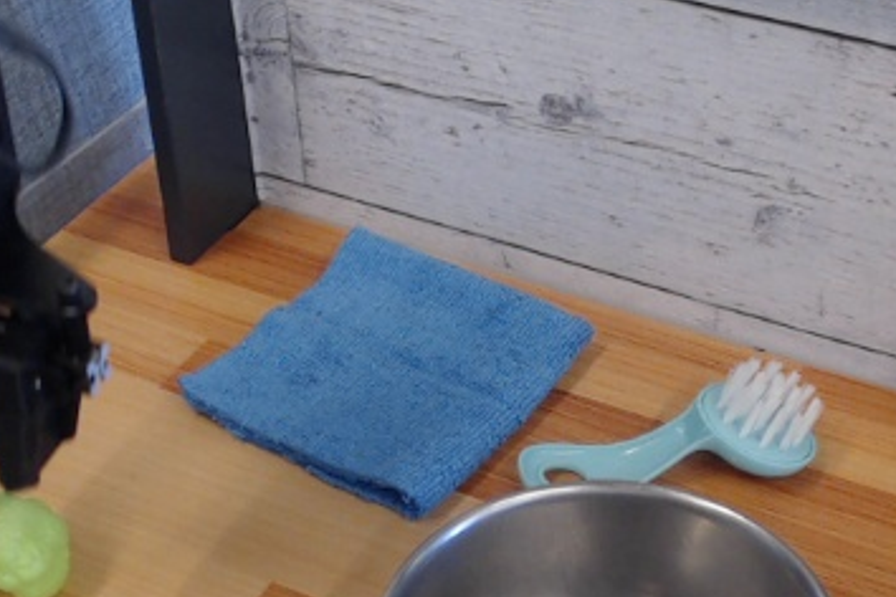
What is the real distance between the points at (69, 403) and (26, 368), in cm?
4.0
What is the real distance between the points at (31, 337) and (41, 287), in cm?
1.4
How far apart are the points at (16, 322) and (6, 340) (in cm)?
0.5
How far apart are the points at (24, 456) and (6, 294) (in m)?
0.048
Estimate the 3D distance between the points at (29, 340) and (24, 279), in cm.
1.5
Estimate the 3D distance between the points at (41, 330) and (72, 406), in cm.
4.1
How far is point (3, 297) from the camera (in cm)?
36.6
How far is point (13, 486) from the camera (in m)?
0.410
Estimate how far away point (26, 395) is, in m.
0.379
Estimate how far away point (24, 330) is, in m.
0.375
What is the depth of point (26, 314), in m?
0.379
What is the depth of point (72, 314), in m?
0.367
